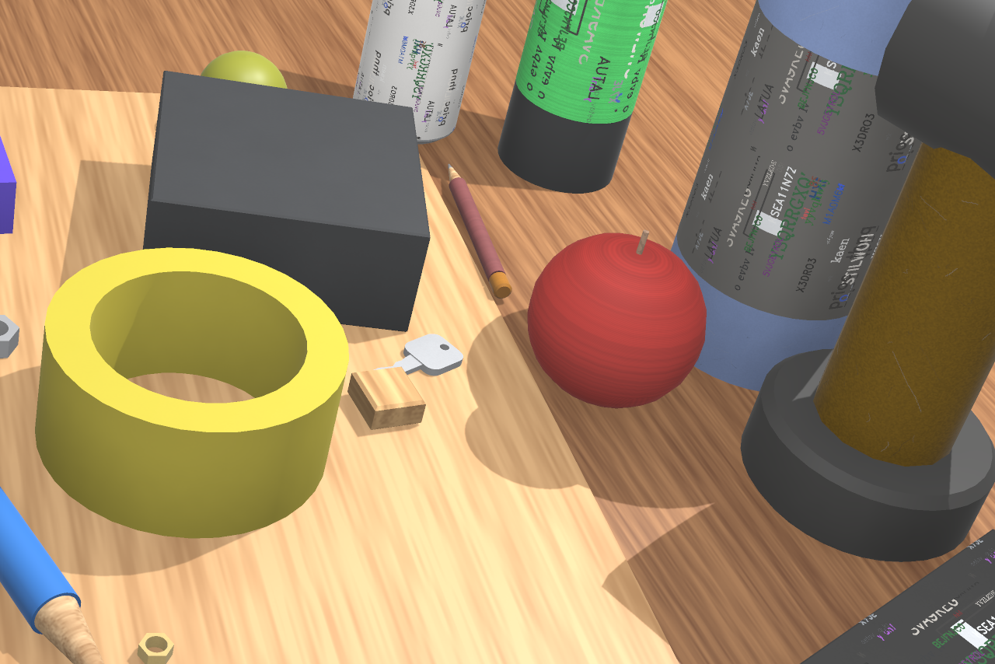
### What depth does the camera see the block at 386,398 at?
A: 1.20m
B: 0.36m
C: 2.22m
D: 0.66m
D

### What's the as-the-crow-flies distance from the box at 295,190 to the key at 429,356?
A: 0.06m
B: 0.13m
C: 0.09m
C

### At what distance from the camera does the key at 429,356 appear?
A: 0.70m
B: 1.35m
A

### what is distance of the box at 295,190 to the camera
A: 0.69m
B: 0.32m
A

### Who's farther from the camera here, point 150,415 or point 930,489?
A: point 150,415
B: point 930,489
B

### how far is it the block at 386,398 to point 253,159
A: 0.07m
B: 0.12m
B

